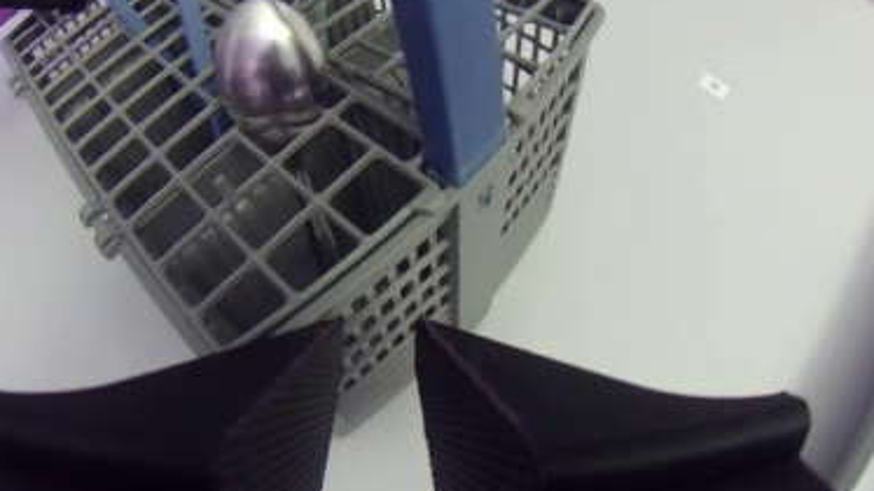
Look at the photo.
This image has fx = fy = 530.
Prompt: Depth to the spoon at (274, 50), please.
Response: 12 cm

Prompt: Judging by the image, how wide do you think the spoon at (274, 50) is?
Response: 3 cm

